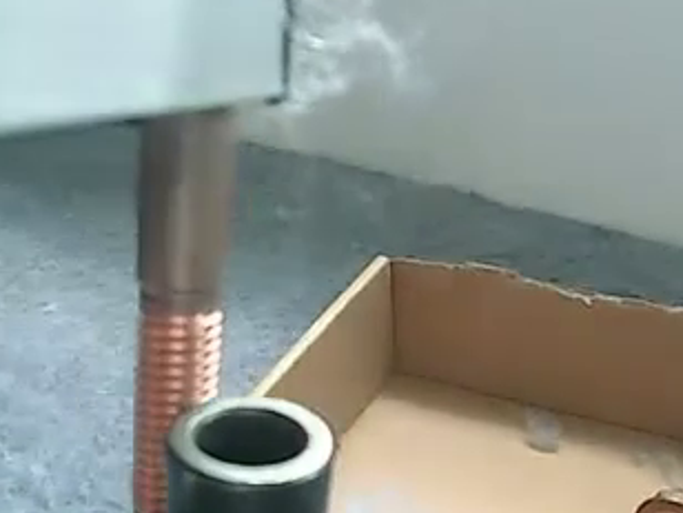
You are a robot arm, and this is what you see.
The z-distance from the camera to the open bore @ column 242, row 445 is 11.3 centimetres.
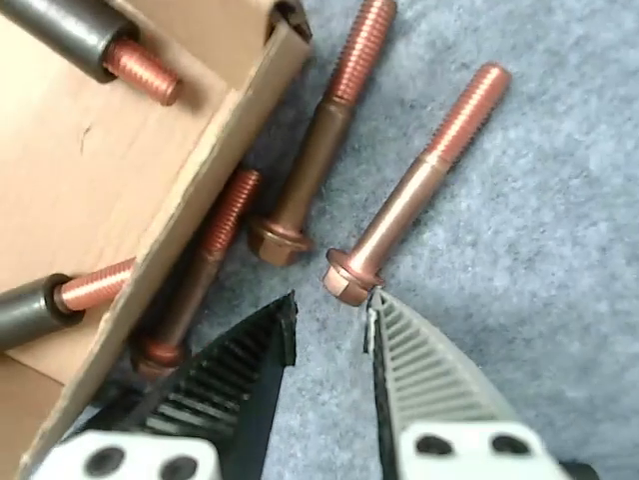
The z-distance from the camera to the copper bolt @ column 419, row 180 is 12.3 centimetres.
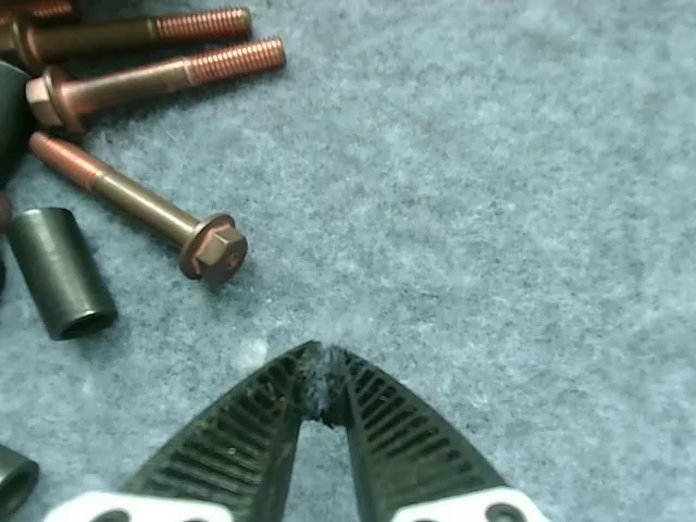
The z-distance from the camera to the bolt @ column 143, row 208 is 13.8 centimetres.
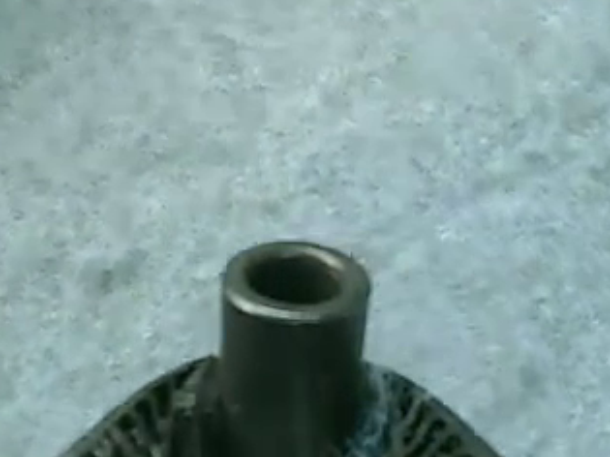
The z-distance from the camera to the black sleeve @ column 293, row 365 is 10.5 centimetres.
